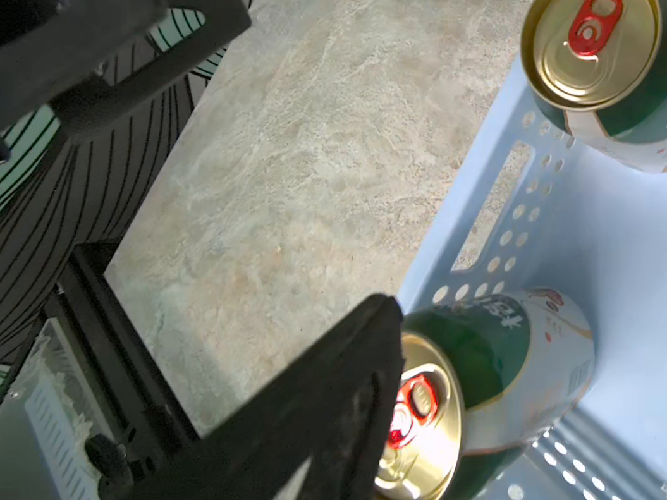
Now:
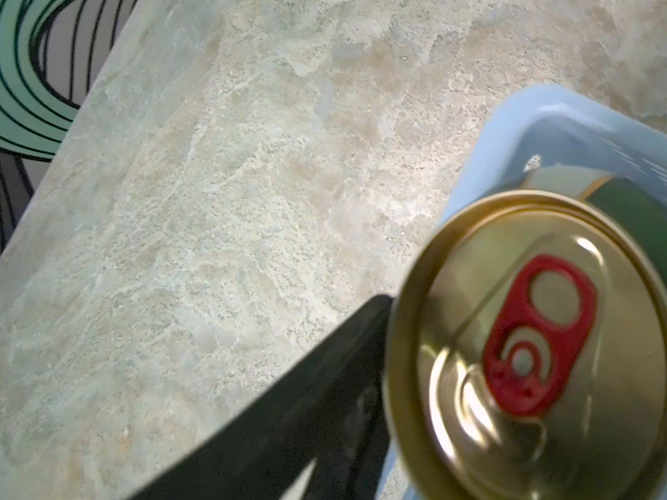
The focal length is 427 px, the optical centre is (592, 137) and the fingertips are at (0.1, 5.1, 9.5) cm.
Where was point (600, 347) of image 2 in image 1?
[624, 22]
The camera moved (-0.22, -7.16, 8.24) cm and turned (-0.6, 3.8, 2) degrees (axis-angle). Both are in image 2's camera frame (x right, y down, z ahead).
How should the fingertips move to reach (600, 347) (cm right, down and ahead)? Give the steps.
Match in image 1: (624, 22)
Lens distortion: small, but non-square pixels can throw off triangulation
Depth by eye ≈ 7.2 cm
Right of the camera ≈ 0.1 cm
Down from the camera ≈ 3.3 cm
From the fingertips = (right, down, depth) − fingertips = (0.1, 3.3, 7.2) − (0.1, 5.1, 9.5) = (0.0, -1.8, -2.3) cm
If I closed now, would that point be between the fingertips? no
